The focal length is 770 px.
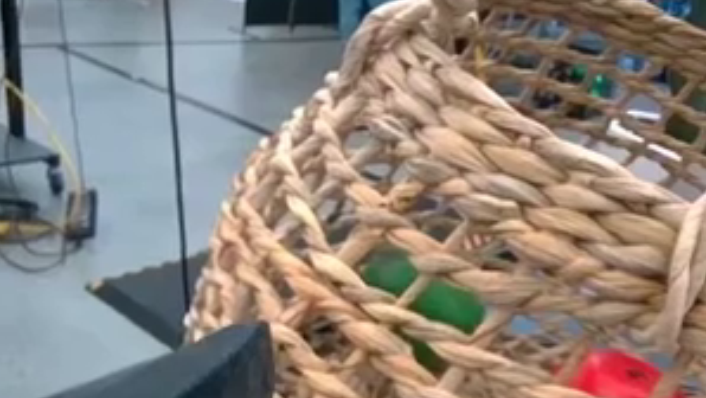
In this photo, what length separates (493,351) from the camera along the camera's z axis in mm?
204

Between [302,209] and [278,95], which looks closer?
[302,209]

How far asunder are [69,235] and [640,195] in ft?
9.11

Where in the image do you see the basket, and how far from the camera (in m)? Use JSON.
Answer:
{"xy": [647, 316], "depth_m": 0.178}

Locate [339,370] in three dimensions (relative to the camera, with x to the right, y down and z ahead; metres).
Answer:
(-0.003, 0.050, 0.222)

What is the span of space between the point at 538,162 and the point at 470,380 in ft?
0.20

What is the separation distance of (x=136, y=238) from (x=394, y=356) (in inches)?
106.30

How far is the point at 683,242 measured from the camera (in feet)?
0.55

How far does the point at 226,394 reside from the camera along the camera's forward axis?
92mm

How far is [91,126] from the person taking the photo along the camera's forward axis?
3918 mm

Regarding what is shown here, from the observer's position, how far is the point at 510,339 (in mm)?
202

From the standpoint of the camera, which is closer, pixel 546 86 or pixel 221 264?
pixel 221 264

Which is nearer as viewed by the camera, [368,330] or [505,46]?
[368,330]

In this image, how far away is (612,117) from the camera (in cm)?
42.3

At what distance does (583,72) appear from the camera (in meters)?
0.41

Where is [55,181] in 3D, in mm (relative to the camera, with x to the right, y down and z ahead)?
(-1105, -63, 3077)

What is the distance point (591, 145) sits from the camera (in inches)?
16.97

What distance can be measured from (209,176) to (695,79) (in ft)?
9.99
